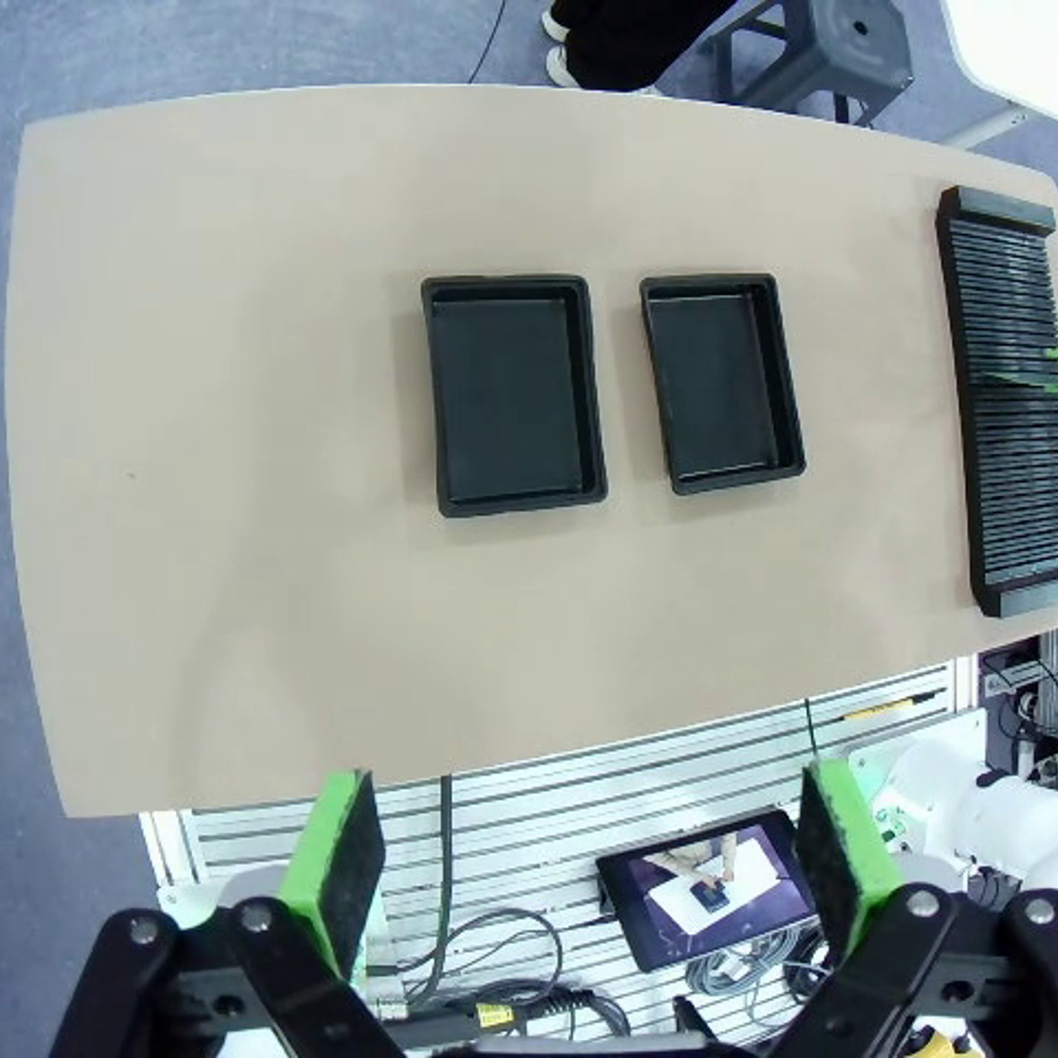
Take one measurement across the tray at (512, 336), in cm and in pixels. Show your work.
Actual size ~ 19.0 cm
Edges: (506, 279), (523, 510)
Size in pixels = sqrt((523 - 506)**2 + (510 - 279)**2) = 232 px
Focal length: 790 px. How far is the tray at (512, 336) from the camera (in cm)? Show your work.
Depth = focal length * actual size / size in pixels = 790 * 19.0 / 232 = 64.7 cm
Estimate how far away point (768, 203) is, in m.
0.722
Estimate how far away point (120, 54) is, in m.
1.204
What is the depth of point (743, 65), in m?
1.665
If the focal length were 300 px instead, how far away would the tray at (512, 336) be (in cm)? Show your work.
Depth = focal length * actual size / size in pixels = 300 * 19.0 / 232 = 24.6 cm
